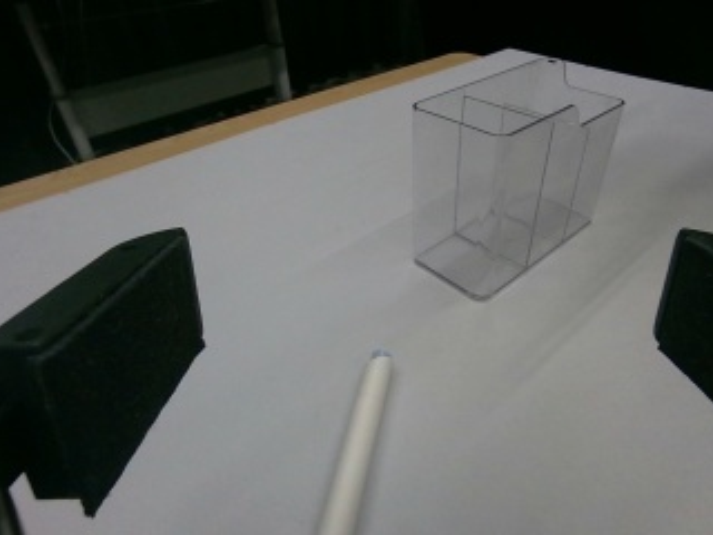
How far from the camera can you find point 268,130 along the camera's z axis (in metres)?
0.510

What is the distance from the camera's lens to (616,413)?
0.214 metres

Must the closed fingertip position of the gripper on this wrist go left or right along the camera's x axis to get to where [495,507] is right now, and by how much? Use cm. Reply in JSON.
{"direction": "right", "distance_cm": 3.7}

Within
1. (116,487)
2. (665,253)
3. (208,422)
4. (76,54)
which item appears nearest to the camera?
(116,487)

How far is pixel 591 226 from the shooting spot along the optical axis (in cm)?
33.3

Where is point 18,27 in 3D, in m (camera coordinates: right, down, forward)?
(-0.992, -0.707, 1.497)

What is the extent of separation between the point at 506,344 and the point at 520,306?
1.30 inches

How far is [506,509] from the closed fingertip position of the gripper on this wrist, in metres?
0.126

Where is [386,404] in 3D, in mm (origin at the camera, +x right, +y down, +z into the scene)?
(15, 65, 230)

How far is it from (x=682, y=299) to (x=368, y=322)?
202mm

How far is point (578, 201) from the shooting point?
30.2 centimetres

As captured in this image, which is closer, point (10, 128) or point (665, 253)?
point (665, 253)

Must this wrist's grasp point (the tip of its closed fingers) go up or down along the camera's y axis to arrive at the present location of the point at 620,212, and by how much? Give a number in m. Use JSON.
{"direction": "up", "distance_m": 0.043}

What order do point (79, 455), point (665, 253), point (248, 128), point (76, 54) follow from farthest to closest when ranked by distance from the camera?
1. point (76, 54)
2. point (248, 128)
3. point (665, 253)
4. point (79, 455)

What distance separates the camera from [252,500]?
199 mm

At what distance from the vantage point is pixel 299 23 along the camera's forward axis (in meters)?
2.585

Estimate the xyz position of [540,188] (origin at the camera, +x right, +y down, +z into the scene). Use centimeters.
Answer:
(10.2, -4.4, 26.2)

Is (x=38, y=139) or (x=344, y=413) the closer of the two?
(x=344, y=413)

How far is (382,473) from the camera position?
203 mm

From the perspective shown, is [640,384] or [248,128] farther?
[248,128]

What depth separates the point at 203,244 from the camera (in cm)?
35.3

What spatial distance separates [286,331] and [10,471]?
216 mm

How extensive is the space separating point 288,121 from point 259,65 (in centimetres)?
164.6

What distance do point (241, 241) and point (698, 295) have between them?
307 mm

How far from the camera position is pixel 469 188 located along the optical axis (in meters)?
0.249

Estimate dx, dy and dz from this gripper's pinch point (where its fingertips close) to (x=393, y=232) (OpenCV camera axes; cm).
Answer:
(0.8, -2.7, 23.5)

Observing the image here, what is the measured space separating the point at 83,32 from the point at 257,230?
1.824m
